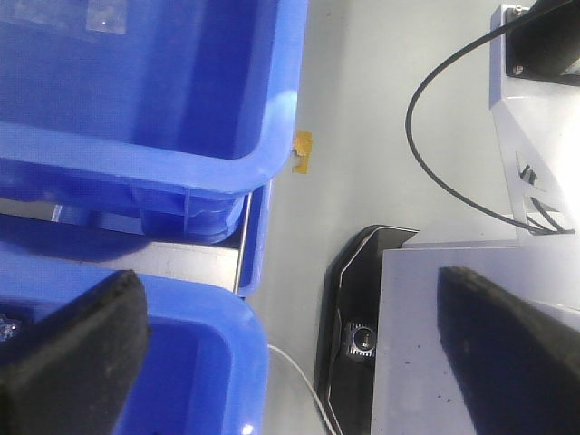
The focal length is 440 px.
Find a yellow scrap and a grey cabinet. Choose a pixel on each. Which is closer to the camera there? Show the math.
Yellow scrap: at (303, 150), depth ≈ 119.8 cm
Grey cabinet: at (427, 344), depth ≈ 74.6 cm
Comparison: 74.6 < 119.8
Answer: grey cabinet
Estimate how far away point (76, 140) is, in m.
0.182
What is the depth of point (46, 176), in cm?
21.2
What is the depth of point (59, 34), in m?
0.363
